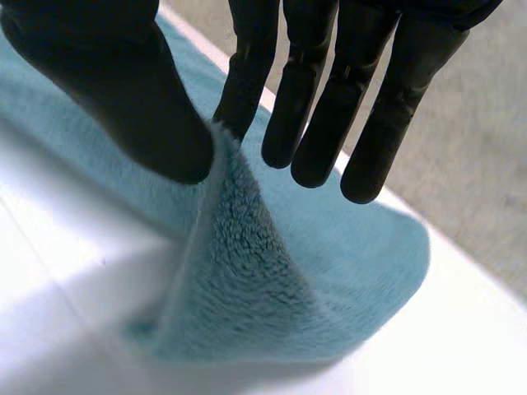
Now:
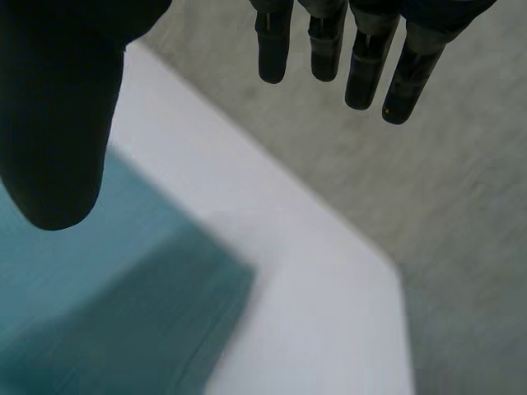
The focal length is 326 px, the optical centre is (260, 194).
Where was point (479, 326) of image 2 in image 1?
out of view
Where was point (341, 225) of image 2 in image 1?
[510, 296]
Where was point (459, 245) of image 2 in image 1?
out of view
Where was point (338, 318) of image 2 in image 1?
out of view
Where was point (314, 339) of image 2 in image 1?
out of view
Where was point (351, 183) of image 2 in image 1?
[523, 244]
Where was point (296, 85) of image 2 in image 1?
[450, 130]
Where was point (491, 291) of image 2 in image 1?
out of view
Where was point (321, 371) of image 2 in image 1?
out of view
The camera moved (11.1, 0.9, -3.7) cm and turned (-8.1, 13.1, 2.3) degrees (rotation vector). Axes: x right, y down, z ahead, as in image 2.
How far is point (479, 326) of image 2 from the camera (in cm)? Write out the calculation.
In image 1: out of view, so can't triangulate
Estimated depth ≈ 62.3 cm
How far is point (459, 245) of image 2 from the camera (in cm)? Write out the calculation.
In image 1: out of view, so can't triangulate
Estimated depth ≈ 58.9 cm
